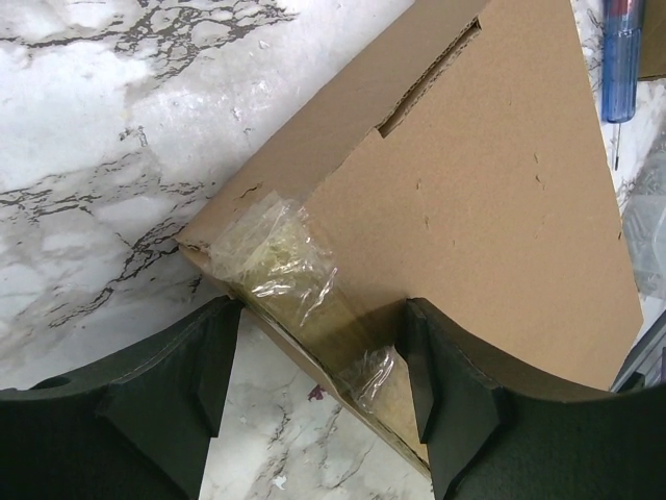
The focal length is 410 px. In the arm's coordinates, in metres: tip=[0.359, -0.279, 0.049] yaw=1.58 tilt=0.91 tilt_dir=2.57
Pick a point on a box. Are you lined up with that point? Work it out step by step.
Box: pixel (444, 169)
Spot straight below the gripper: (317, 306)
Error right in the image ≈ 0.037 m
Error up in the image ≈ 0.050 m
Image right, in the arm's axes = (cos(yaw), sin(yaw)) = (cos(1.58), sin(1.58)) = (-0.009, 1.000)
Image up, in the arm's axes = (-sin(yaw), cos(yaw)) = (-1.000, -0.009)
Move = error right × image right + error up × image up = 0.037 × (-0.009, 1.000) + 0.050 × (-1.000, -0.009) = (-0.050, 0.037) m
New position = tip + move = (0.359, -0.279) + (-0.050, 0.037) = (0.309, -0.242) m
Length of the move = √((-0.050)² + 0.037²) = 0.062 m
Lined up (within 0.02 m)? 0.062 ≥ 0.02, so no
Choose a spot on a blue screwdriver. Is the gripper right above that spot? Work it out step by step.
Blue screwdriver: pixel (614, 83)
Spot straight below the gripper: (317, 306)
Error right in the image ≈ 0.297 m
Error up in the image ≈ 0.127 m
Image right, in the arm's axes = (cos(yaw), sin(yaw)) = (cos(1.58), sin(1.58)) = (-0.009, 1.000)
Image up, in the arm's axes = (-sin(yaw), cos(yaw)) = (-1.000, -0.009)
Move = error right × image right + error up × image up = 0.297 × (-0.009, 1.000) + 0.127 × (-1.000, -0.009) = (-0.130, 0.296) m
New position = tip + move = (0.359, -0.279) + (-0.130, 0.296) = (0.229, 0.017) m
Length of the move = √((-0.130)² + 0.296²) = 0.323 m
Lined up (within 0.02 m)? 0.323 ≥ 0.02, so no
